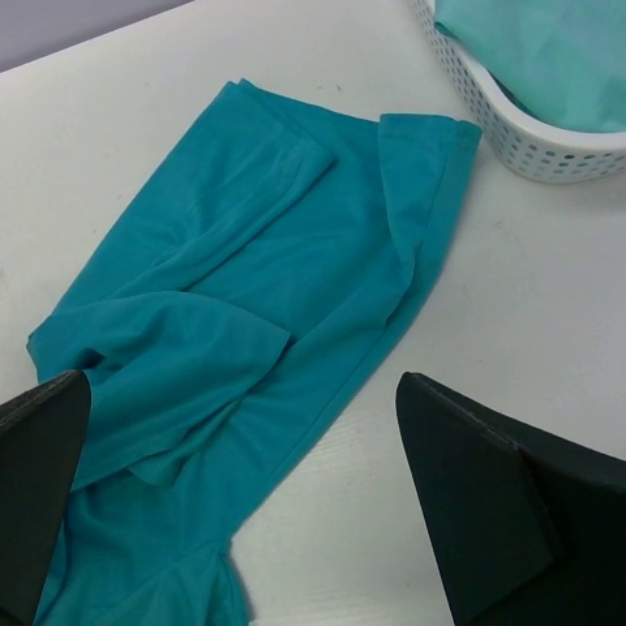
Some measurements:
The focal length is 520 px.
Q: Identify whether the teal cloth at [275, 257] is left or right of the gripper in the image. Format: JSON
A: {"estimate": "right"}
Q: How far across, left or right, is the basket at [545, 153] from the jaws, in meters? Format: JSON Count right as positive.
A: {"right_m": 0.208}
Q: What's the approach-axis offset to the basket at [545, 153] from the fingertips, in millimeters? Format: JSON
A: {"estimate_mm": 222}
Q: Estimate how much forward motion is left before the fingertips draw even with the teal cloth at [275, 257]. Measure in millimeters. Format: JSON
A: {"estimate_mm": 224}
